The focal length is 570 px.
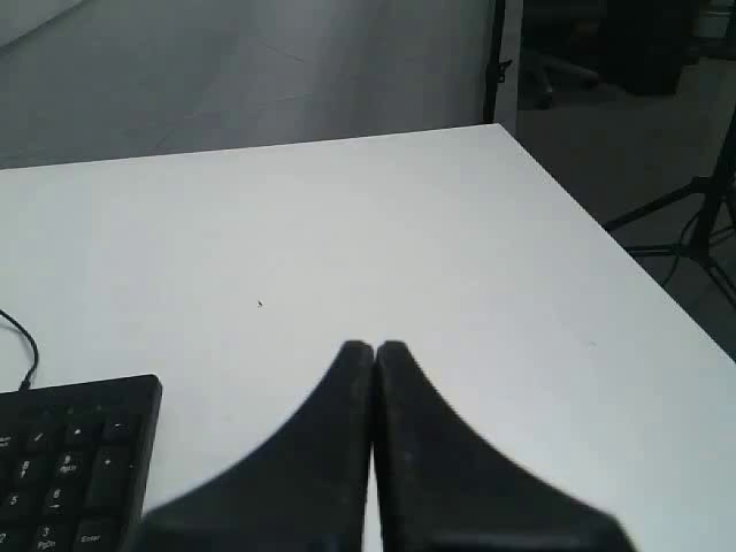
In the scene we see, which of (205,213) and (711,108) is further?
(711,108)

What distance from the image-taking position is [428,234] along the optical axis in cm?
49.7

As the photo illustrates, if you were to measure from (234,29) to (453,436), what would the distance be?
1.029m

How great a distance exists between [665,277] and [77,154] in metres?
1.469

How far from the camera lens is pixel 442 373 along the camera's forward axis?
360mm

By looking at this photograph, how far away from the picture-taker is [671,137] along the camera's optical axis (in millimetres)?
2454

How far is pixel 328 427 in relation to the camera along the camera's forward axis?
0.080 m

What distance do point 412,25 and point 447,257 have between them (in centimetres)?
70.9

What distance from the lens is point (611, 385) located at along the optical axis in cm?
34.6

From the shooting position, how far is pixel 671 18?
8.821 ft

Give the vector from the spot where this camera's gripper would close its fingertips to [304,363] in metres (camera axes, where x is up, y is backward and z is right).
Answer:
(-0.039, -0.252, -0.043)

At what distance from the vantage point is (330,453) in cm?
7.2

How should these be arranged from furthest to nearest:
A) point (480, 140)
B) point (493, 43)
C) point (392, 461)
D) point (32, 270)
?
point (493, 43) > point (480, 140) > point (32, 270) > point (392, 461)

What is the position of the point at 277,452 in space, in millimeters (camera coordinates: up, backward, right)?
(-25, -72, -11)

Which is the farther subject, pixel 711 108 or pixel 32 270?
pixel 711 108

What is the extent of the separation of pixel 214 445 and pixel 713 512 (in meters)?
0.260

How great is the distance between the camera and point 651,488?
11.43 inches

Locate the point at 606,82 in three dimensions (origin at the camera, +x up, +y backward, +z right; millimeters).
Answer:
(915, -3061, 1282)

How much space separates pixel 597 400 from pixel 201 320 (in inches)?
10.62

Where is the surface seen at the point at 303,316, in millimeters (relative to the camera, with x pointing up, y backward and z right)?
(-46, -412, -47)

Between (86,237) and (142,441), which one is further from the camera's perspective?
(86,237)

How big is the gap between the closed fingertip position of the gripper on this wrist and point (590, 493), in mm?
221

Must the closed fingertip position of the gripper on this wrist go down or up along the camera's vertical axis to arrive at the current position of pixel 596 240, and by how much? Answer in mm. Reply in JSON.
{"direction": "up", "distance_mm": 44}

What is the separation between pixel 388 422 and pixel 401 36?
1.051 metres

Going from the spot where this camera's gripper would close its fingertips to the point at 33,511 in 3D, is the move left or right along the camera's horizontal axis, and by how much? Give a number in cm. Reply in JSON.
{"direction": "left", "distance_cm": 15.8}

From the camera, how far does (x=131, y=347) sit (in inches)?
15.43

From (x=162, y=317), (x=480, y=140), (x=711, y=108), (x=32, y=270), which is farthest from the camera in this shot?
(x=711, y=108)
